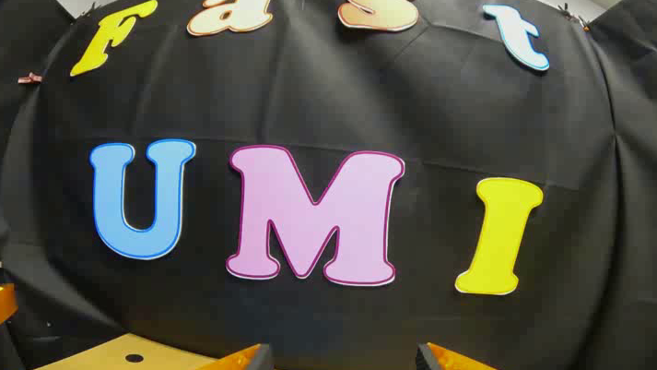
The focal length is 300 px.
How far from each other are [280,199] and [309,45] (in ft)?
1.392

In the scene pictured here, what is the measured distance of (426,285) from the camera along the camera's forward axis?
1.897ft

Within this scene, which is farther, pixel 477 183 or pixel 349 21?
pixel 349 21

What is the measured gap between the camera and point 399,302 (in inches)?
22.88

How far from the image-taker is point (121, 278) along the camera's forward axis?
0.604 m

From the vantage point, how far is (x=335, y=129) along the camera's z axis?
61.6 cm

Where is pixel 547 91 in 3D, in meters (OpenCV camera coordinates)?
(0.591, -0.315, 0.612)

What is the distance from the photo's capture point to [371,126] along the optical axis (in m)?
0.614

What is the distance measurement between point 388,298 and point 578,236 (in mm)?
534

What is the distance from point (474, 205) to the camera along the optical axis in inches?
22.83

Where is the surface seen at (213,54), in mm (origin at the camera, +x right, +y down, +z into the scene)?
(-293, -383, 648)

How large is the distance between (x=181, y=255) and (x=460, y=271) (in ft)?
2.083

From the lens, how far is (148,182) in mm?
608

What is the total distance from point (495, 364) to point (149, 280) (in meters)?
0.941

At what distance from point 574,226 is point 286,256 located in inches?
28.21

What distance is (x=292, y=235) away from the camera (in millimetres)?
590

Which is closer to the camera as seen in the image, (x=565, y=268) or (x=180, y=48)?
(x=565, y=268)

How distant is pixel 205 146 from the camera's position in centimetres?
62.2

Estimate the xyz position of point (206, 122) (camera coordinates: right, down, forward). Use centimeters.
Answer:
(-27.8, -16.9, 62.7)

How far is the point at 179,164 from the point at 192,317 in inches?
16.71

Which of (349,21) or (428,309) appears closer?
(428,309)
